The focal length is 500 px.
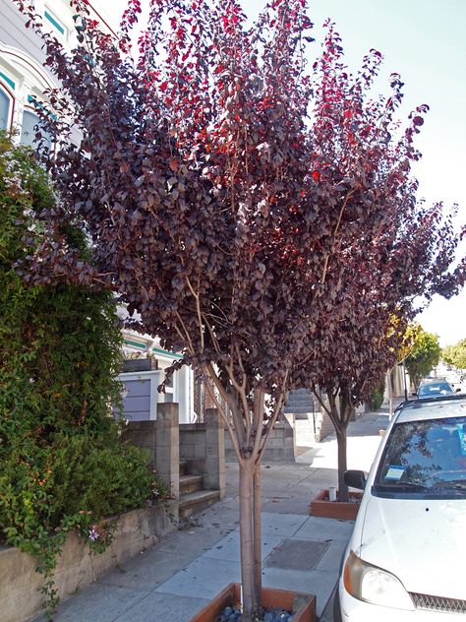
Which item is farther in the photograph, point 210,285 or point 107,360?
point 107,360

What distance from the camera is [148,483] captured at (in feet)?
19.9

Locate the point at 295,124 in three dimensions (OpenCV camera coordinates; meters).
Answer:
(0.48, -1.42, 3.80)

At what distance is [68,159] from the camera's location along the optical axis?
4.36m

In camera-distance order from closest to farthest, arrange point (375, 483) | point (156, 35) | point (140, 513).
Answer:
point (375, 483)
point (156, 35)
point (140, 513)

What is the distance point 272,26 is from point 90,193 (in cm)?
199

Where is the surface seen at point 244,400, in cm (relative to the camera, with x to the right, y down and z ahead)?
(9, 71, 395)

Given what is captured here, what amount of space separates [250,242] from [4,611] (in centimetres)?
343

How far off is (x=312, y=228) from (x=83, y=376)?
316cm

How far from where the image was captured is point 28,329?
5000mm

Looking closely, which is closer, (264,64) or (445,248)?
(264,64)

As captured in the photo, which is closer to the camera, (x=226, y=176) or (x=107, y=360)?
(x=226, y=176)

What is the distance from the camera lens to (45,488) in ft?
14.3

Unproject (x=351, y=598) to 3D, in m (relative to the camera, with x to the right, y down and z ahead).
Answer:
(0.67, 1.62, 2.81)

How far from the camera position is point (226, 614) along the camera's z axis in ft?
12.4

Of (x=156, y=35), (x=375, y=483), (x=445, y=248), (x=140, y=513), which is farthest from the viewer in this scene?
(x=445, y=248)

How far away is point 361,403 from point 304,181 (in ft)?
15.4

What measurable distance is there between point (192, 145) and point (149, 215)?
75 centimetres

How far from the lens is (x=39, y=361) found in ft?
16.6

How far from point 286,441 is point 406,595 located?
9647 millimetres

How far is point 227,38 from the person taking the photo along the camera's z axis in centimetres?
374

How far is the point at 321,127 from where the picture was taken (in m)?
4.05

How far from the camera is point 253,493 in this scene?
13.2ft
